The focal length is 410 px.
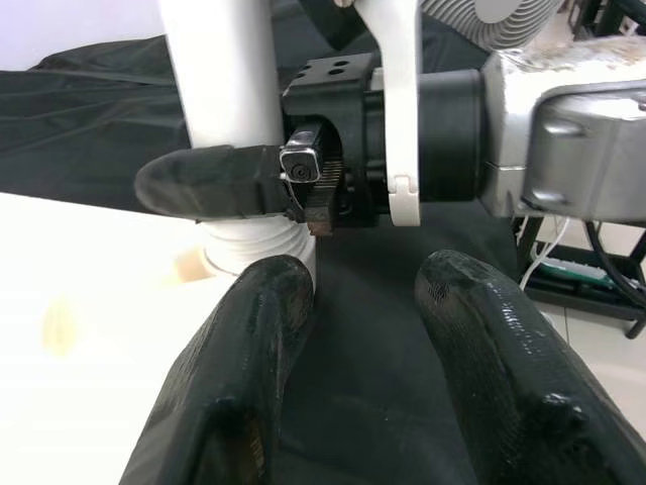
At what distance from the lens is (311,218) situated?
125 mm

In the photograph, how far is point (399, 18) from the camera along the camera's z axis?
0.109 meters

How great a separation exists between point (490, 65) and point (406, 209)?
5.0cm

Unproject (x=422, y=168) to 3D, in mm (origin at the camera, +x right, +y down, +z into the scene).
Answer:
(30, -23, 128)

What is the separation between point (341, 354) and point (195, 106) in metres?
0.113

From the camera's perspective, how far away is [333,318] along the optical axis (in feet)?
0.621

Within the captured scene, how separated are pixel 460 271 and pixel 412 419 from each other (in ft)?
0.304

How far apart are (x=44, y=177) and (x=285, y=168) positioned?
0.246 meters

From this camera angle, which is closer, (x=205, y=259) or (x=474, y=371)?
(x=474, y=371)

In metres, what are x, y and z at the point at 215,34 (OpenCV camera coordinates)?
(-0.033, -0.062, 0.123)

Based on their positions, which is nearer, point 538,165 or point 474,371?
point 474,371

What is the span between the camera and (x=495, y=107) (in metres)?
0.119

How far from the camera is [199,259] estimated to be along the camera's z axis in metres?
0.182

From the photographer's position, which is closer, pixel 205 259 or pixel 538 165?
pixel 538 165

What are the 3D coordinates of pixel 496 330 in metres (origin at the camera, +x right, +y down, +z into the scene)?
(0.026, 0.014, 0.064)

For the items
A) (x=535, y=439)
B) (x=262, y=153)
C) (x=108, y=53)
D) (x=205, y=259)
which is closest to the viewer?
(x=535, y=439)

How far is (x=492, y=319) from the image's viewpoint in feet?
0.215

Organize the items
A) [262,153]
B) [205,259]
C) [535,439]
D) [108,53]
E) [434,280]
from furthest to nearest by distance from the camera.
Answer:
[108,53], [205,259], [262,153], [434,280], [535,439]

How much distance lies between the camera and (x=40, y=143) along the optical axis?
1.068ft

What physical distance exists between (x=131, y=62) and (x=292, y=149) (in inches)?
16.44

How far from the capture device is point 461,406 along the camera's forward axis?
7.6 cm

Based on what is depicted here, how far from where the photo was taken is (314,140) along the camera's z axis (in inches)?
4.82

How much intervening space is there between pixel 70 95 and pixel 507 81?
419 mm
